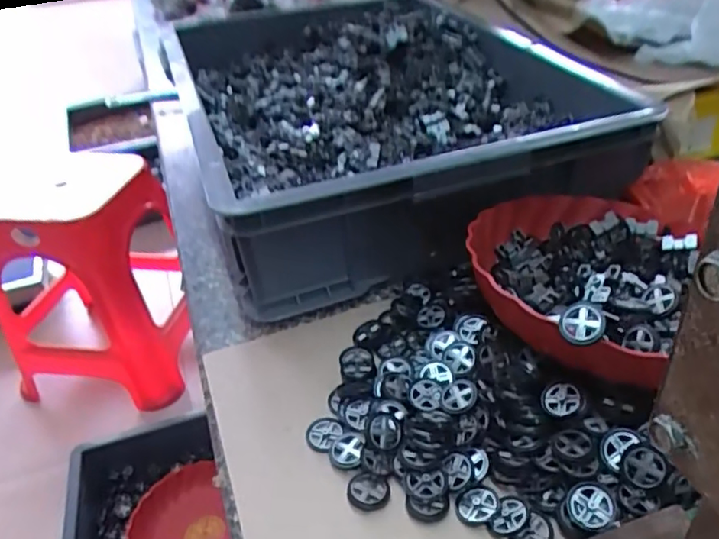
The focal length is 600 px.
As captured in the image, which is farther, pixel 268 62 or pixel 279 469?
pixel 268 62

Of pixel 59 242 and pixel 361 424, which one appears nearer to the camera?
pixel 361 424

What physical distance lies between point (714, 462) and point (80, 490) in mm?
1210

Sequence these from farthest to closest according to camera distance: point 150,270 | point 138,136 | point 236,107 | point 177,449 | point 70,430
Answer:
point 138,136 → point 150,270 → point 70,430 → point 177,449 → point 236,107

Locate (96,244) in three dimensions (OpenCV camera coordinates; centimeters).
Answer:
(-53.8, -5.1, 128.1)

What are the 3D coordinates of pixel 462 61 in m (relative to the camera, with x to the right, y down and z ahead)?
(0.145, -0.292, 0.837)

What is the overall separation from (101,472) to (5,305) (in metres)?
0.430

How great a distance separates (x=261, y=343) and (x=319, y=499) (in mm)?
156

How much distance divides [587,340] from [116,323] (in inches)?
46.01

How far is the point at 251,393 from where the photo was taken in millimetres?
468

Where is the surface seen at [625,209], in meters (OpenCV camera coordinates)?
(0.253, -0.057, 0.557)

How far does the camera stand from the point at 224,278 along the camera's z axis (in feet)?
1.944

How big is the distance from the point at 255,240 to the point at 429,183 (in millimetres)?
145

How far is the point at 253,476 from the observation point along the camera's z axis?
414 mm

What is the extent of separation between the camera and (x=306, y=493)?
1.313 feet

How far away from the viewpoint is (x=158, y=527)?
1112mm

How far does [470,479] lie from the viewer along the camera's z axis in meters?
0.381

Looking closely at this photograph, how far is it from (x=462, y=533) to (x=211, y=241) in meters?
0.405

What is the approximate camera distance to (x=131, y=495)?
1.154m

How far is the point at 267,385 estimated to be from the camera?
47.2cm

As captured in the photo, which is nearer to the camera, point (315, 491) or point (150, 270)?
point (315, 491)

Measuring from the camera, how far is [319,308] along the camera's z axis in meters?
0.534

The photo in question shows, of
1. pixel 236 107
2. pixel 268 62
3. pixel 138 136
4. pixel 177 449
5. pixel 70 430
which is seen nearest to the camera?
pixel 236 107
